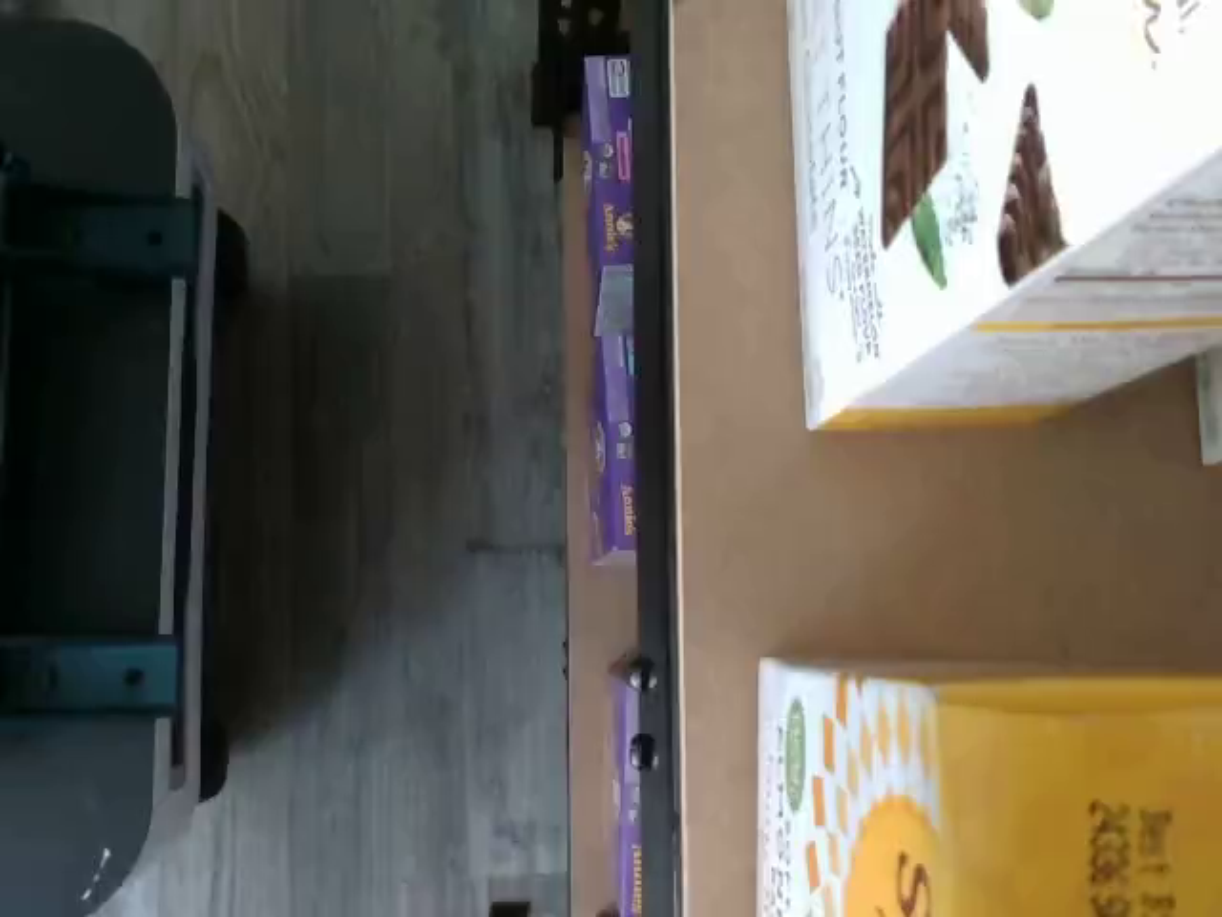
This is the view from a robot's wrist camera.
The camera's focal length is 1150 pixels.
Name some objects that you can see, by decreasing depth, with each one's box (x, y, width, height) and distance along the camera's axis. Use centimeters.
purple box: [582, 57, 52, 279], 76.1 cm
purple box: [590, 334, 48, 230], 73.9 cm
purple box: [615, 678, 28, 239], 70.7 cm
dark gray plastic cart: [0, 21, 244, 896], 63.7 cm
yellow and white box: [789, 0, 433, 428], 15.4 cm

